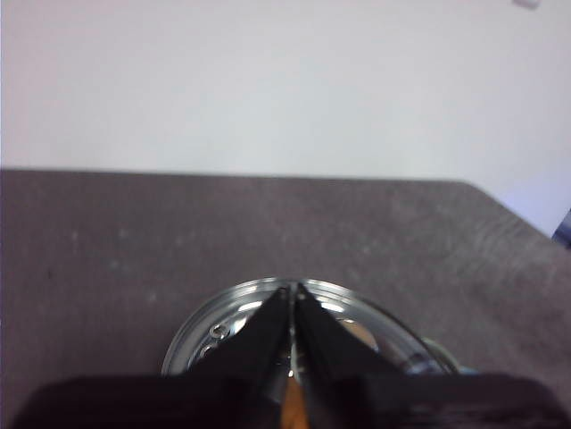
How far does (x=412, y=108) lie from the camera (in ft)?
3.099

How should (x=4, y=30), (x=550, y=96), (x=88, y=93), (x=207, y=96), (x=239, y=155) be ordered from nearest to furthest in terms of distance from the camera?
(x=4, y=30), (x=88, y=93), (x=207, y=96), (x=239, y=155), (x=550, y=96)

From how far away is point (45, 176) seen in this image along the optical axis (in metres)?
0.686

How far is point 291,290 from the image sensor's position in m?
0.129

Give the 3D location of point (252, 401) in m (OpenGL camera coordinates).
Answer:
(-0.007, -0.034, -0.075)

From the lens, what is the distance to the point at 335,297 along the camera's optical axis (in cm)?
41.6

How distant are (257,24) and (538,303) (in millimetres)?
707

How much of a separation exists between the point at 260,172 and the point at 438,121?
460mm

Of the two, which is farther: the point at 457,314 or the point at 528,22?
the point at 528,22

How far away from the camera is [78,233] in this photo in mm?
591

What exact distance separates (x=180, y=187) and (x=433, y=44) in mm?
605

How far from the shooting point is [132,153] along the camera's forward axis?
29.89 inches

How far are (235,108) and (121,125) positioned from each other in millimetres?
208

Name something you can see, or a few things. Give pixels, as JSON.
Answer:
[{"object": "steamer", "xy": [231, 327]}]

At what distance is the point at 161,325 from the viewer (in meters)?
0.488

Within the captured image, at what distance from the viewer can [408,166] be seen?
104.8 cm

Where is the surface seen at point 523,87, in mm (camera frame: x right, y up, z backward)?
(582, 322, -1027)

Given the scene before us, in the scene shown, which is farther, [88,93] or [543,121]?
[543,121]
